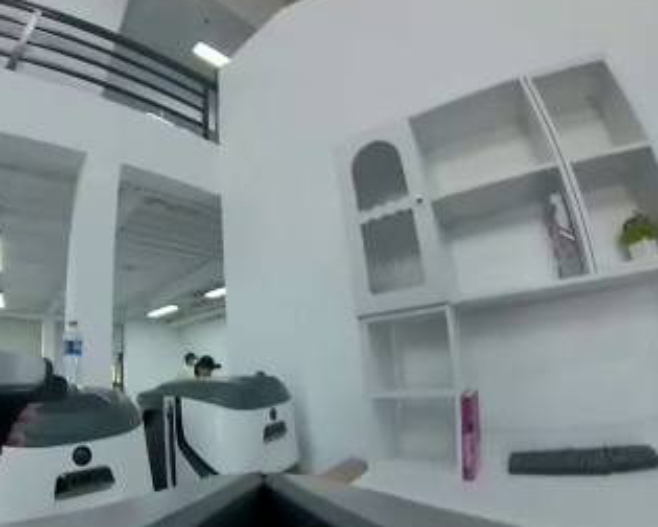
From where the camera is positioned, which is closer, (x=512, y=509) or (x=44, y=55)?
(x=512, y=509)

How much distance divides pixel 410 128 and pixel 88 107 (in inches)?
75.23

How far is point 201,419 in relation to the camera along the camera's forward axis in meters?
1.088

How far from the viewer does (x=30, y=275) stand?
10.996 feet

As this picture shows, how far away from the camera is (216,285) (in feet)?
15.903

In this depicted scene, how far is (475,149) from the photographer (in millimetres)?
1261

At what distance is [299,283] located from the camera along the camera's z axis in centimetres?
171.6

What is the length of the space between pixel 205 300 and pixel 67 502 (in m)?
4.641

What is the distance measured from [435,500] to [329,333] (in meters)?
0.944

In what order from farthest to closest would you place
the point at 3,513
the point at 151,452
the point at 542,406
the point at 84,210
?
the point at 84,210
the point at 151,452
the point at 542,406
the point at 3,513

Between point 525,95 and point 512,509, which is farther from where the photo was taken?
point 525,95

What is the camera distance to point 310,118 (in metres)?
1.883

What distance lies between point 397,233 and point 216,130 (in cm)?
229.8

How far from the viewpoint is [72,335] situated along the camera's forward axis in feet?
2.701

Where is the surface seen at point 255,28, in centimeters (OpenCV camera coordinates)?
(-82.7, -317.5, 373.7)

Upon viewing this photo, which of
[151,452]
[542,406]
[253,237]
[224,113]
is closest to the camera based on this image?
[542,406]

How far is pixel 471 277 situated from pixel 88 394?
53.30 inches

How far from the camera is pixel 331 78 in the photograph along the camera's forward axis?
1838 millimetres

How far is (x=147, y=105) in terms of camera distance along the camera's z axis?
2.331 metres

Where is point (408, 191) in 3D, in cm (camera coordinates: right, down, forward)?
(26.8, -24.3, 107.9)

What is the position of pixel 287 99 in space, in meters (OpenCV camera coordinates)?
(-0.248, -1.115, 2.050)

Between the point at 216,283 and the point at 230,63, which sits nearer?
the point at 230,63

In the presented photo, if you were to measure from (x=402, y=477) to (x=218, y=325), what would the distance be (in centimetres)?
428.2
